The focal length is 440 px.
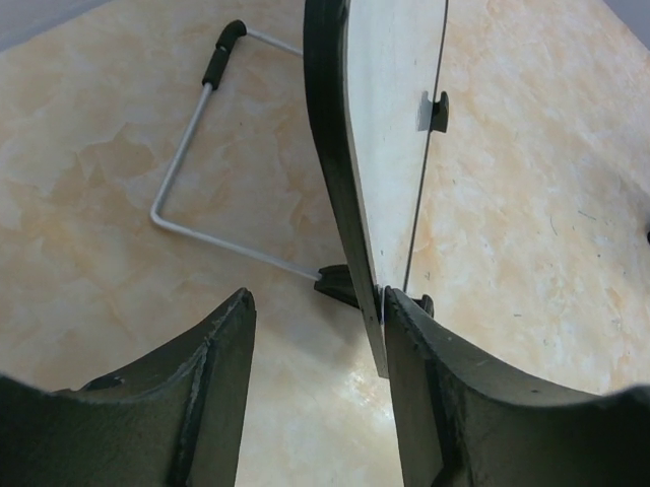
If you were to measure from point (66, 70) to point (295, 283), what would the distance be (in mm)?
172

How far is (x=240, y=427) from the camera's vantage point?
0.116 metres

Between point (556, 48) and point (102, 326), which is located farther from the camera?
point (556, 48)

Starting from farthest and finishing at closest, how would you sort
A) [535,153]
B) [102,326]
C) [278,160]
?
[535,153], [278,160], [102,326]

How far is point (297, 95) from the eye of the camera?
0.299 meters

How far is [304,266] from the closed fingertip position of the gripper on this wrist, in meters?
0.109

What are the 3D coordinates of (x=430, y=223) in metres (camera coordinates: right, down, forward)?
(0.075, -0.014, 0.314)

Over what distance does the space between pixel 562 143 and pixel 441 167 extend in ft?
0.554

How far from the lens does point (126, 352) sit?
0.667 feet

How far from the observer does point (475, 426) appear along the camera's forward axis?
66mm

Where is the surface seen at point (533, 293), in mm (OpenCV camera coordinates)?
(160, 39, 337)

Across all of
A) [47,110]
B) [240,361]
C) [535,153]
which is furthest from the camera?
[535,153]

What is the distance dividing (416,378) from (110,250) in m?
0.174

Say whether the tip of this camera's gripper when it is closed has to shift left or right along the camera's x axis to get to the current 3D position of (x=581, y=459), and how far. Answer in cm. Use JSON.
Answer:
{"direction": "right", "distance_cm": 2.9}

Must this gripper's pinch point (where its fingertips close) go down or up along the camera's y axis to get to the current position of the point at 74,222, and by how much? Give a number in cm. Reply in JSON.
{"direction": "up", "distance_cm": 3.0}

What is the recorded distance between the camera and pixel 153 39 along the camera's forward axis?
265mm

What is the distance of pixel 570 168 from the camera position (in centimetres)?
41.6

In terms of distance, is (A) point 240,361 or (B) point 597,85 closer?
(A) point 240,361

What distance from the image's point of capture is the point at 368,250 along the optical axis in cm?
11.0

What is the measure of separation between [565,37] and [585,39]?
4.1 cm

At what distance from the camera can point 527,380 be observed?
0.078 m

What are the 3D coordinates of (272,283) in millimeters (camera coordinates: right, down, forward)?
(-29, 22, 246)

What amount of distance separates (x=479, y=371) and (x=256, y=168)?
8.28 inches

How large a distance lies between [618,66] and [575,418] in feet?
2.081

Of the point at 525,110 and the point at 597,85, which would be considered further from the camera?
the point at 597,85

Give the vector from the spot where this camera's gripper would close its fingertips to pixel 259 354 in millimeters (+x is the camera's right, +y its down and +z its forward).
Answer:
(-32, 39, 81)

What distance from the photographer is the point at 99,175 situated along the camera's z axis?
0.737ft
